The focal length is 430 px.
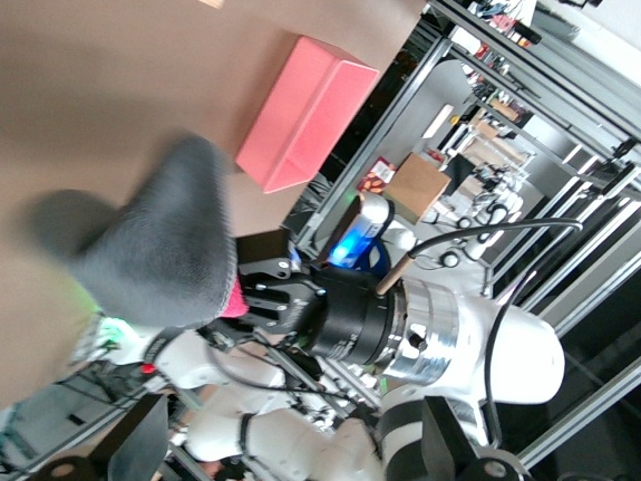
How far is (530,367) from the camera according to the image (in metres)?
0.38

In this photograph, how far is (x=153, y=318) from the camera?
364mm

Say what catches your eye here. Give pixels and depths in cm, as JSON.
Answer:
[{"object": "cloth", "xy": [171, 240], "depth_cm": 35.3}]

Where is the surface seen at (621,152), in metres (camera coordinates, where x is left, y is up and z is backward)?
(-0.770, 0.225, -1.087)

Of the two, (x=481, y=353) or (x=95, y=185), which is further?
(x=95, y=185)

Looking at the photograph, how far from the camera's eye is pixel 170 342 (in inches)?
39.46

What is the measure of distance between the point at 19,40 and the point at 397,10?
994 mm

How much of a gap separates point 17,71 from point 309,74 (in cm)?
52.7

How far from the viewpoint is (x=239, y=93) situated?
806mm

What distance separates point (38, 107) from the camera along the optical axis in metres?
0.49

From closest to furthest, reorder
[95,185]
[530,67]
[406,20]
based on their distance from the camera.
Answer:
[95,185], [530,67], [406,20]

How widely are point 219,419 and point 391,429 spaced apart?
23.64 inches

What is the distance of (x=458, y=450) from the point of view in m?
0.12

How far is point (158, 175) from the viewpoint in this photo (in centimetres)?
38.0

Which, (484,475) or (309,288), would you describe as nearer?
(484,475)

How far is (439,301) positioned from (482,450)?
0.672ft

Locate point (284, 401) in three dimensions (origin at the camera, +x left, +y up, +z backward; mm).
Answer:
(80, -361, -971)

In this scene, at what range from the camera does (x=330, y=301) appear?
0.38 metres
